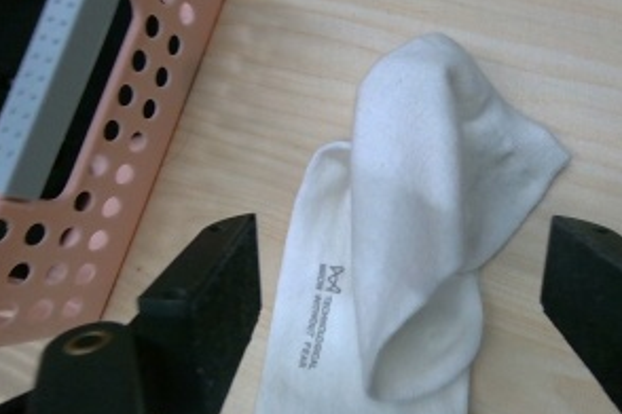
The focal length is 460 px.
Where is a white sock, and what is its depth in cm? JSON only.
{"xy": [417, 197], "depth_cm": 15.6}
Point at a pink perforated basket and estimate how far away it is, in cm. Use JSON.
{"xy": [15, 286], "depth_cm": 15.6}
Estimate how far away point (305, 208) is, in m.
0.198
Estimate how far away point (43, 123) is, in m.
0.135
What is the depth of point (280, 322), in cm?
19.2
